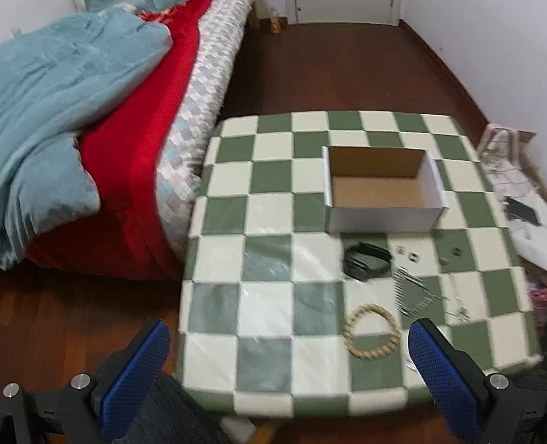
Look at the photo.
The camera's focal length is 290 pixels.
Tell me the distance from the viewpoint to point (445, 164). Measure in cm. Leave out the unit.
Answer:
49.5
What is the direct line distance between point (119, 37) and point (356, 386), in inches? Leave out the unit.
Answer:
42.2
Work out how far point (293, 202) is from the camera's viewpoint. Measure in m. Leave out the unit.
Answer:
0.486
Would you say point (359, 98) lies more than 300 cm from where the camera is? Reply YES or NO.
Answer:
NO
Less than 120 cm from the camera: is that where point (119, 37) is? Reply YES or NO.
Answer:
YES
